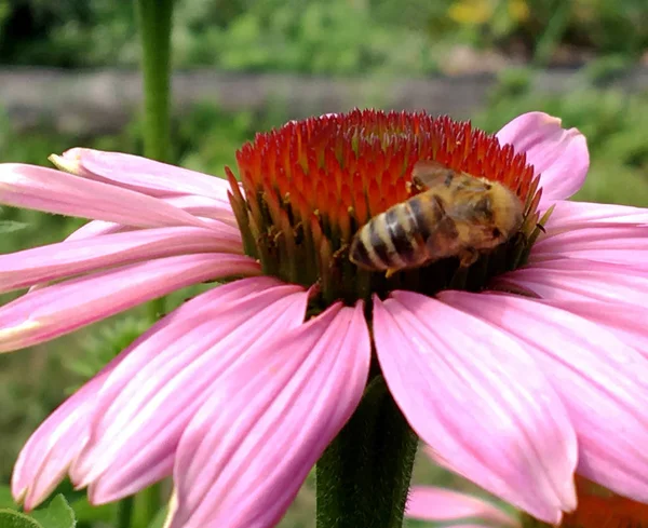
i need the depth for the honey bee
10.5cm
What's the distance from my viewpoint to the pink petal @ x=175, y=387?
9.0cm
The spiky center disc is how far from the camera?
10.7cm
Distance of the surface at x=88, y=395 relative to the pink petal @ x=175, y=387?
0.8cm
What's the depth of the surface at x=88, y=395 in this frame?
9.5cm
